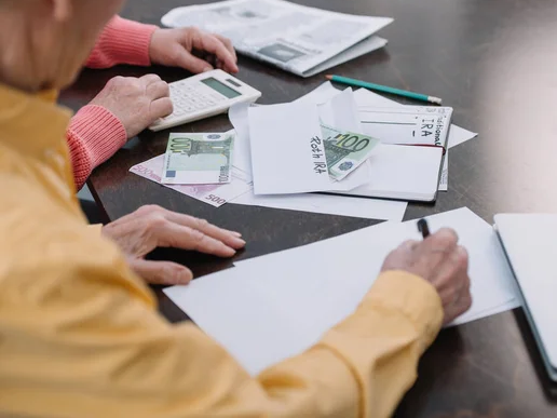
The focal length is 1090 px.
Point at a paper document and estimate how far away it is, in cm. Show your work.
Location: (326, 290)
Opposite edges: (193, 319), (498, 247)
Apparent size = √((498 − 193)² + (319 − 247)²) = 313 px
Physical size ≈ 28.8 cm
Distance from the camera = focal length × physical size / apparent size = 1090 × 28.8 / 313 = 100.3 cm
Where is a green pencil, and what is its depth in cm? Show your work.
Location: (383, 89)
Opposite edges: (326, 76), (442, 102)
Apparent size = √((442 − 326)² + (102 − 76)²) = 119 px
Physical size ≈ 14.4 cm
Distance from the camera = focal length × physical size / apparent size = 1090 × 14.4 / 119 = 131.9 cm
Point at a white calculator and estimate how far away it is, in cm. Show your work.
Location: (204, 97)
Opposite edges: (149, 127), (246, 84)
Apparent size = √((246 − 149)² + (127 − 84)²) = 106 px
Physical size ≈ 12.6 cm
Distance from the camera = focal length × physical size / apparent size = 1090 × 12.6 / 106 = 129.6 cm
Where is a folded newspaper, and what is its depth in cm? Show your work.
Location: (285, 31)
Opposite edges: (166, 14), (384, 44)
Apparent size = √((384 − 166)² + (44 − 14)²) = 220 px
Physical size ≈ 29.4 cm
Distance from the camera = focal length × physical size / apparent size = 1090 × 29.4 / 220 = 145.7 cm
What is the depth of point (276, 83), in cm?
134.4
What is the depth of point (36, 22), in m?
0.831
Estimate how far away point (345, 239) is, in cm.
106.5
